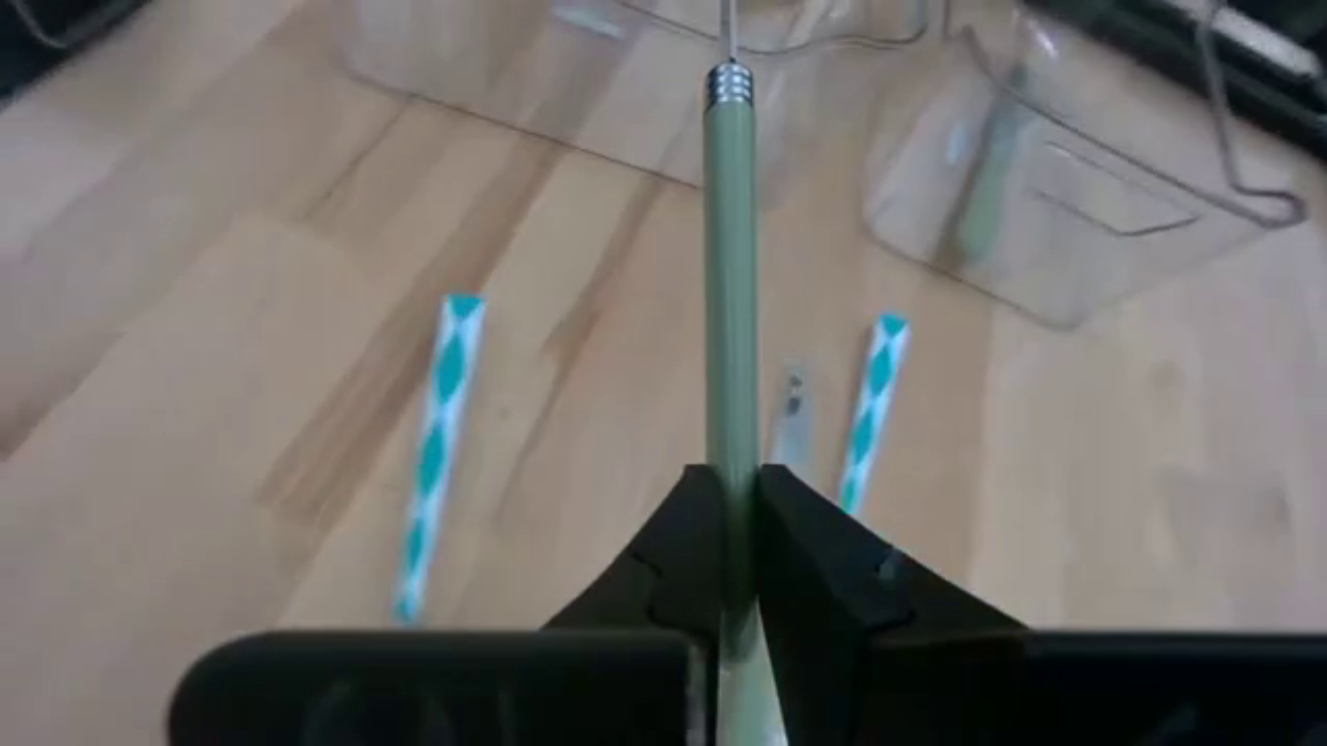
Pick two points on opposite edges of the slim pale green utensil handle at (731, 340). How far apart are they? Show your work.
Actual size ≈ 9.3 cm
Edge pixels: (728, 61), (735, 659)
Apparent size = √((735 - 728)² + (659 - 61)²) = 598 px
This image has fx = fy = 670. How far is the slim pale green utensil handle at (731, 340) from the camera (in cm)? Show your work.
Distance from the camera = focal length × actual size / apparent size = 670 × 9.3 / 598 = 10.4 cm
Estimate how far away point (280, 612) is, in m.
0.20
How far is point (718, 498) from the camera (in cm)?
9.2
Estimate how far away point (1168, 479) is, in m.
0.33
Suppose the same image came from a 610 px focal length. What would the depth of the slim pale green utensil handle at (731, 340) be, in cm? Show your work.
Distance from the camera = focal length × actual size / apparent size = 610 × 9.3 / 598 = 9.5 cm
